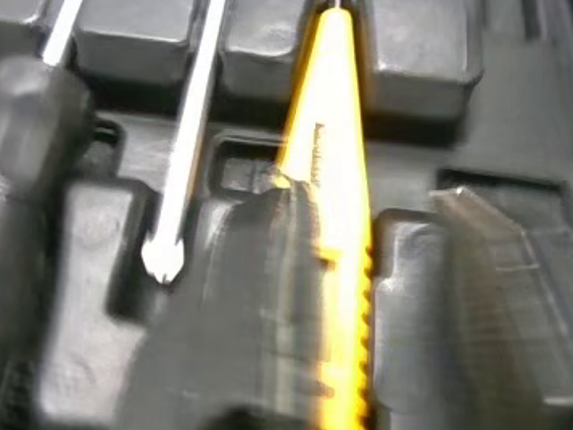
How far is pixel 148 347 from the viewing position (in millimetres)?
66

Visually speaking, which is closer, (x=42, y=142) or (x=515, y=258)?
(x=515, y=258)

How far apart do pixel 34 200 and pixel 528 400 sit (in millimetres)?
77

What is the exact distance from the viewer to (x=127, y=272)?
100 mm

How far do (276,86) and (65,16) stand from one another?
0.041 meters

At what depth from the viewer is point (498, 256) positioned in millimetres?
76

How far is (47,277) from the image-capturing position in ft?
0.320

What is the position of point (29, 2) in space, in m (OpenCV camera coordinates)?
(-0.047, -0.039, 0.121)

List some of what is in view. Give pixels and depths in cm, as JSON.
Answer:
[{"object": "slim yellow screwdriver", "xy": [337, 168], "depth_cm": 10.3}]

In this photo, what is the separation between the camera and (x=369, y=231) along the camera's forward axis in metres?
0.100

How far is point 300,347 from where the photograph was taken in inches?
2.66

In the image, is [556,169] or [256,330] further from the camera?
[556,169]

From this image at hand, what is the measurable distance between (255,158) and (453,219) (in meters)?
0.047

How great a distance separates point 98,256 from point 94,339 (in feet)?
0.043

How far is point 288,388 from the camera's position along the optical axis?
2.41 inches

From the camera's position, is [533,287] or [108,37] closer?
[533,287]

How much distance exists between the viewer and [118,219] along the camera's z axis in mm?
103

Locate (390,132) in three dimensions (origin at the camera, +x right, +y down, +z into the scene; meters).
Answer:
(0.021, -0.016, 0.124)
